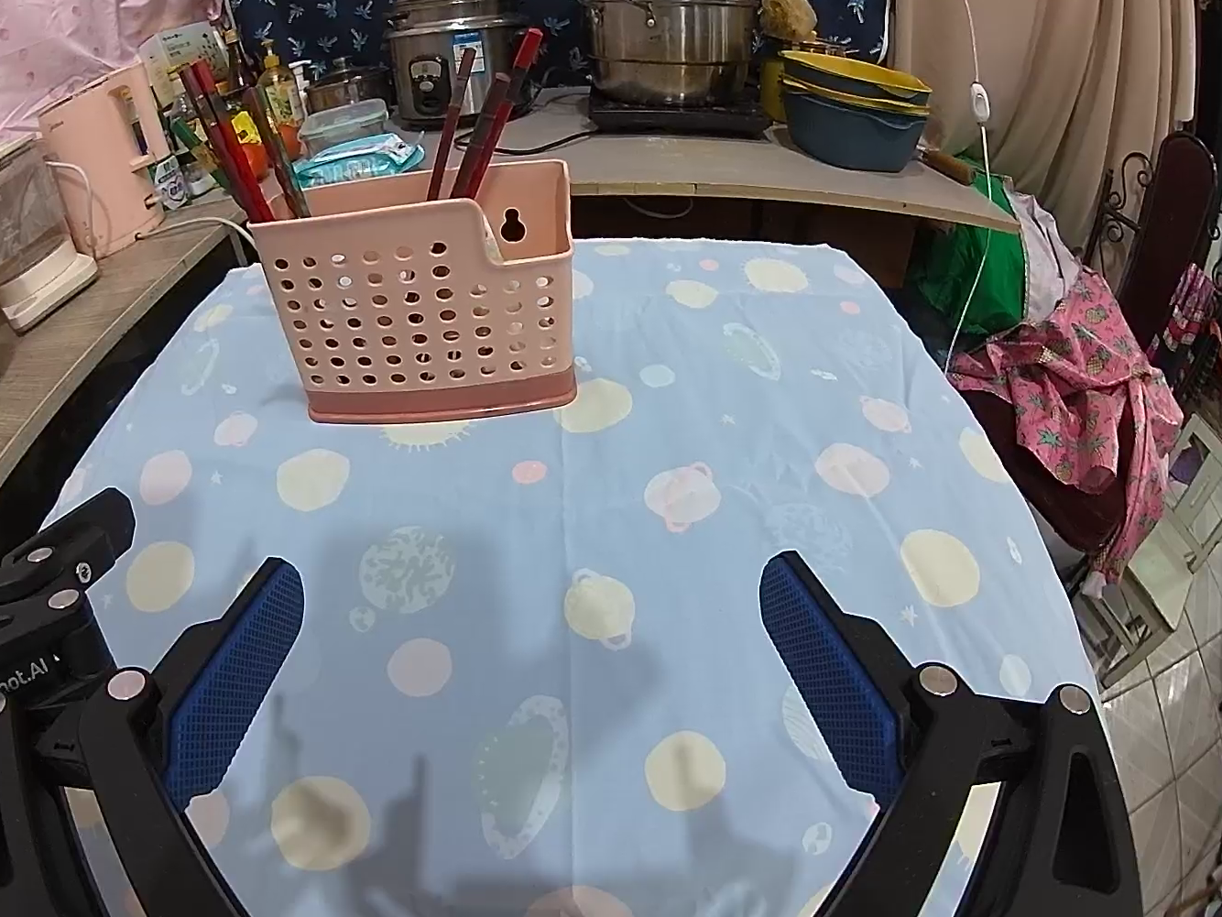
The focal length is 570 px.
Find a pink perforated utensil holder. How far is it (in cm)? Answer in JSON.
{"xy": [415, 312], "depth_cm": 32.0}
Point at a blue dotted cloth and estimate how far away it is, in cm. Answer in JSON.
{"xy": [531, 742], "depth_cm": 20.8}
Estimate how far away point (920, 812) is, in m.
0.041
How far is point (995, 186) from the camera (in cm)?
68.0
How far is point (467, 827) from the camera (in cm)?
18.0
